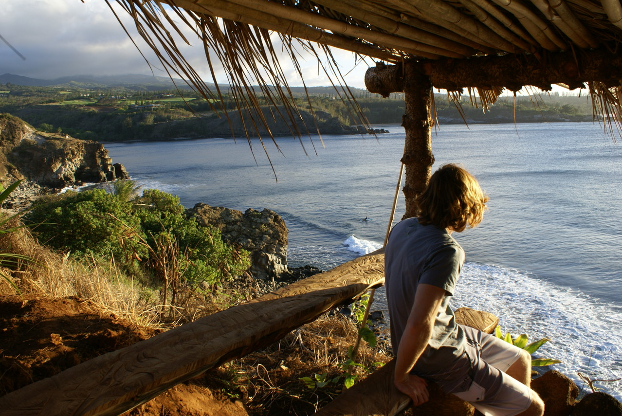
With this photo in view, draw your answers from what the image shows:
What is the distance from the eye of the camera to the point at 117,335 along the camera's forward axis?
2.15 metres

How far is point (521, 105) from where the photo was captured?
41719 mm

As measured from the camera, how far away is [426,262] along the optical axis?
1636 mm

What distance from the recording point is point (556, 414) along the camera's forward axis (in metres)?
2.48

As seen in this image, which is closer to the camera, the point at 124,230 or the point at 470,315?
the point at 470,315

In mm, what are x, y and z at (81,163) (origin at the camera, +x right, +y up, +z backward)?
(-12016, 2340, -20797)

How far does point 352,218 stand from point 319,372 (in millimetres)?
12209

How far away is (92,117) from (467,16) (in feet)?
176

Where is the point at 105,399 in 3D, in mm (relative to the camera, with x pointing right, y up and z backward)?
(-632, -590, -1224)

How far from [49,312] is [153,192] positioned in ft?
25.1

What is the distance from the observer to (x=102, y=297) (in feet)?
9.38

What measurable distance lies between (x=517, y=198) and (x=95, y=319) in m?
16.7

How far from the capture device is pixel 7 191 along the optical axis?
8.91 ft

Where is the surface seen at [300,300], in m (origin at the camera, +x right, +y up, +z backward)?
(-0.06, -0.48, -2.09)

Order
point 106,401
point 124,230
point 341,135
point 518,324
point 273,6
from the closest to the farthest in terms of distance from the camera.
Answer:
point 106,401 → point 273,6 → point 124,230 → point 518,324 → point 341,135

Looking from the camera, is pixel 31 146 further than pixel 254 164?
No

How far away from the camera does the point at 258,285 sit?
330 inches

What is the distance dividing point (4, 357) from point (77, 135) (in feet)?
146

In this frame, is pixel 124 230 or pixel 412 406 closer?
pixel 412 406

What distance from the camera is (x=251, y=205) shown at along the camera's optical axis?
1777 centimetres

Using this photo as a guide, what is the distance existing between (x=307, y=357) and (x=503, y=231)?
10801 mm

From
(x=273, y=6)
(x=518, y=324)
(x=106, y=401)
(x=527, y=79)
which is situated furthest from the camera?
(x=518, y=324)

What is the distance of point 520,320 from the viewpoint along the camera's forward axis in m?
7.07
